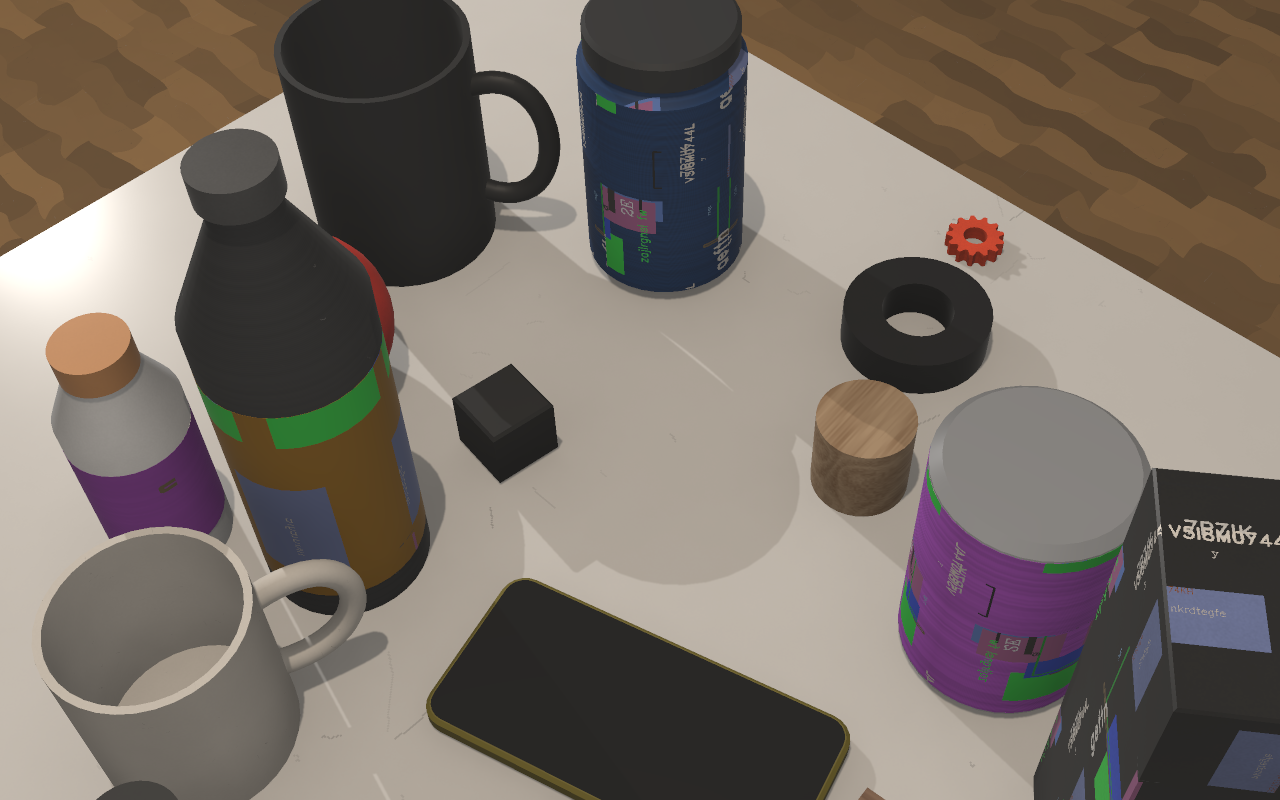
Along the camera's optical axis, how much farther is the jar at pixel (663, 138) than point (953, 473)? No need to be exact. Reply in plain English.
Subtracting the depth of point (953, 473) from that of the jar at pixel (663, 138) gives 13 centimetres.
What distance separates the mug at pixel (167, 638) from the camera? No need to be exact. Reply in plain English.
In camera coordinates, the mug at pixel (167, 638) has a depth of 58 centimetres.
From the camera, how far is point (581, 690)? No need to be exact. Reply in plain English.
The distance from the camera to point (581, 690) is 57 centimetres.
the depth at point (89, 610)? No need to be exact. Reply in plain English.
Relative to the camera, point (89, 610) sits at a depth of 54 centimetres.
Given point (326, 568) and point (372, 46), return the one farther from the camera. Reply in plain English.
Of point (326, 568) and point (372, 46), the one with the larger depth is point (372, 46).
Estimate the camera's range to point (1125, 532). No need to be exact. Reply in plain English.
The distance from the camera to point (1125, 532) is 49 centimetres.
How far away does point (278, 435) sit from the point where this was shot? No need to be exact. Reply in plain English.
The depth of point (278, 435) is 52 centimetres.
